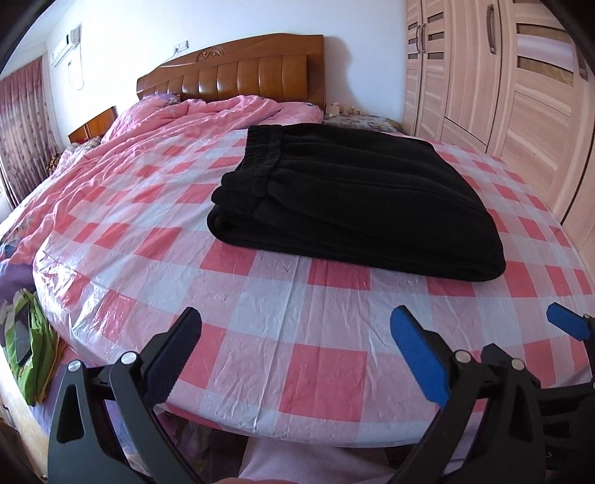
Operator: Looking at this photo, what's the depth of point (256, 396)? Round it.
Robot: 14 centimeters
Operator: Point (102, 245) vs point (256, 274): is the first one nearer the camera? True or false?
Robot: false
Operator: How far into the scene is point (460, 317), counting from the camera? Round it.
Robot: 16 centimeters
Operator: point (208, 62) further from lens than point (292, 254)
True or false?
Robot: true
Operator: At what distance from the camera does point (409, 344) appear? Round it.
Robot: 9 centimeters
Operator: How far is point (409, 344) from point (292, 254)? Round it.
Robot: 16 centimeters
